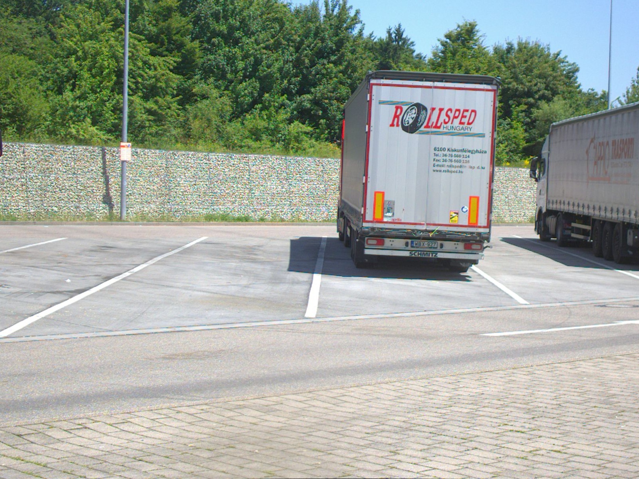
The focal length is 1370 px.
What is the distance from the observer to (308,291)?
2289cm

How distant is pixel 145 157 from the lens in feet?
162

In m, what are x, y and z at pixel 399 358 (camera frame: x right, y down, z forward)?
(0.80, 1.19, 13.68)

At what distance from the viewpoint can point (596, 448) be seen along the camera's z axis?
8211mm

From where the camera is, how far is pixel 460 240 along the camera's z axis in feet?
93.9

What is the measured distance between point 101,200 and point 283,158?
29.3 feet

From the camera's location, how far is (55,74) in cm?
5205

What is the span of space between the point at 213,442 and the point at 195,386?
3200 mm

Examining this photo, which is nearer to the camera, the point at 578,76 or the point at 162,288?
the point at 162,288

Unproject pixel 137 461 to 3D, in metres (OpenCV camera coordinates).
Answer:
(-0.98, 1.19, 7.43)

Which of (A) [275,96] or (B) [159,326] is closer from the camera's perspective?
(B) [159,326]

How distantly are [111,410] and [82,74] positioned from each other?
4327 centimetres

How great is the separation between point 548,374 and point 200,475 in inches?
199

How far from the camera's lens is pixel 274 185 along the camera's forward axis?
53.6 metres

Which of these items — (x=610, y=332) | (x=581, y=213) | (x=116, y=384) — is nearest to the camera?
(x=116, y=384)

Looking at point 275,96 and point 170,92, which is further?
point 275,96

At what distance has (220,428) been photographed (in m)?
8.64

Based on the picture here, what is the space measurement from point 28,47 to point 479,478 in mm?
47356

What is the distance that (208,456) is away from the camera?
25.2 ft

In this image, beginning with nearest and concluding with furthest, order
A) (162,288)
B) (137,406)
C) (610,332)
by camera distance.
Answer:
(137,406), (610,332), (162,288)

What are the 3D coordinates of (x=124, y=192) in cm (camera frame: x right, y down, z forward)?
(-692, -164, 4865)

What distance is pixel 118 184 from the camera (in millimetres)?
48481

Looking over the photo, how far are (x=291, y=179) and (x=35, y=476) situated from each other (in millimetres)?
47337
